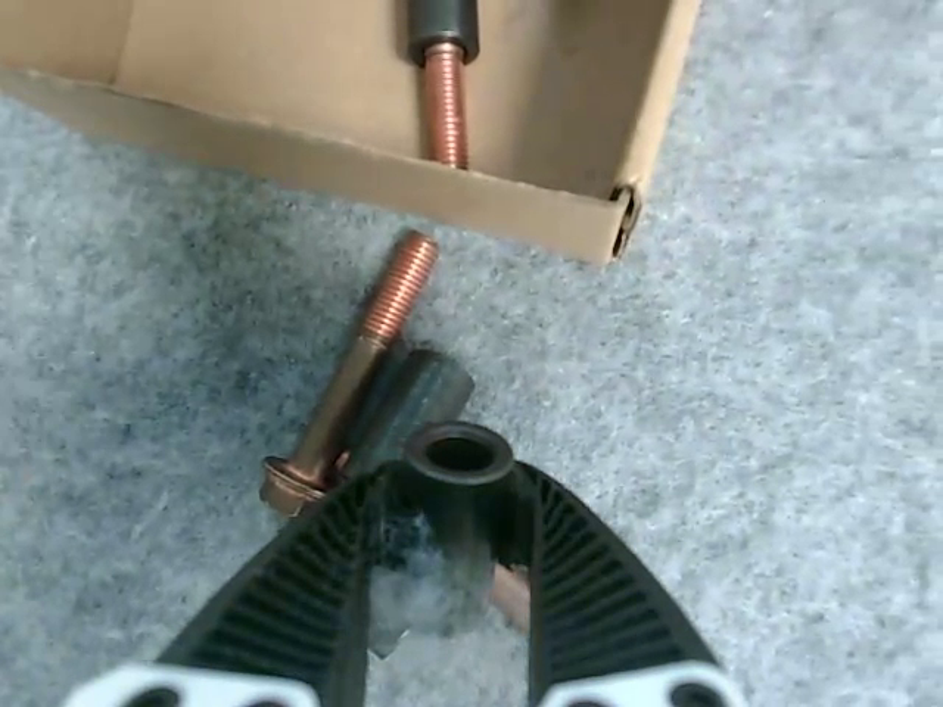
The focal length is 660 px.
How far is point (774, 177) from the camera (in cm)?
16.1
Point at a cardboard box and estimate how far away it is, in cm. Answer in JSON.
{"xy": [292, 92], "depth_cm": 17.4}
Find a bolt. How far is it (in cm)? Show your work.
Position in the image: (299, 479)
Edge pixels: (277, 508), (436, 250)
Span in pixels = √((436 − 277)² + (508 − 250)²) = 303 px
Physical span ≈ 7.3 cm
Depth = focal length × physical span ÷ span in pixels = 660 × 7.3 ÷ 303 = 15.9 cm
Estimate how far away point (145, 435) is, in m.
0.174
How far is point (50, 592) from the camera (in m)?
0.173
